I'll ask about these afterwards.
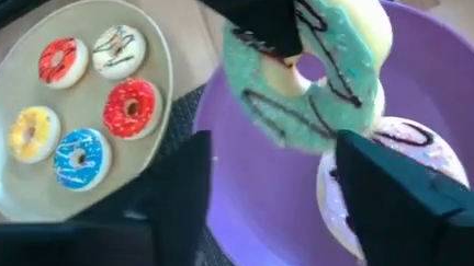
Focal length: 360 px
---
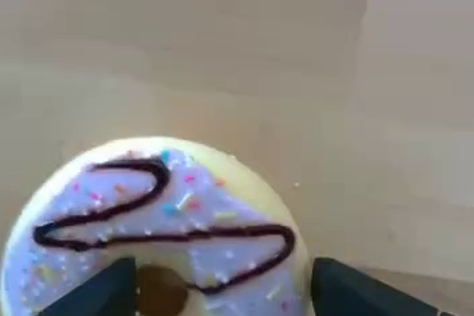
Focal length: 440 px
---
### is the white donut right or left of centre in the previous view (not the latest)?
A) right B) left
A

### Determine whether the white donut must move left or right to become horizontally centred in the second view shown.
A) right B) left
A

